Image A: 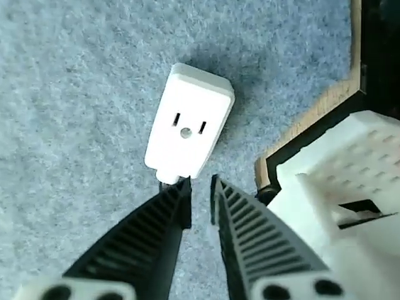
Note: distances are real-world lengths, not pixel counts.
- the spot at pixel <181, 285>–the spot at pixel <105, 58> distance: 0.152 m
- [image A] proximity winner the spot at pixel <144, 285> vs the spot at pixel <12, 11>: The spot at pixel <144, 285>
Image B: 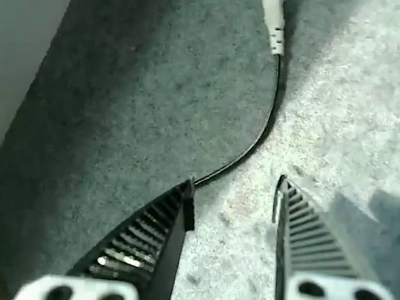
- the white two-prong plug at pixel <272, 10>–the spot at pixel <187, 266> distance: 0.173 m
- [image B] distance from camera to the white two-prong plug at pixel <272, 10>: 0.184 m
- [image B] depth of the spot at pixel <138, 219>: 0.105 m
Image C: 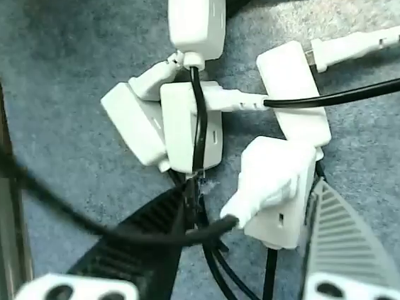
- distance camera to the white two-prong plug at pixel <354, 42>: 0.139 m
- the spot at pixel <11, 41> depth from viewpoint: 0.255 m
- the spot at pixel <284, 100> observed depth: 0.145 m
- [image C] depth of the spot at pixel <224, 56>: 0.184 m
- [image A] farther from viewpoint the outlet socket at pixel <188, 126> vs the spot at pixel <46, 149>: The spot at pixel <46, 149>
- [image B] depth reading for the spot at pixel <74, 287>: 0.076 m
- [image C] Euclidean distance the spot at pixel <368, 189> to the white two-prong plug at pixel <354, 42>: 0.075 m
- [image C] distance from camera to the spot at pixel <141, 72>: 0.209 m
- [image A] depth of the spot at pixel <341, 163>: 0.154 m
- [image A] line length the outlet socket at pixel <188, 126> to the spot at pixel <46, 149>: 0.080 m
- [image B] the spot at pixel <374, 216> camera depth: 0.170 m
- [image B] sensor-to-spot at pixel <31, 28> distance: 0.274 m
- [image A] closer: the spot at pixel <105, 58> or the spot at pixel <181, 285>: The spot at pixel <105, 58>
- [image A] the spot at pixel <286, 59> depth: 0.147 m
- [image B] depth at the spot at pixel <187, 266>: 0.221 m
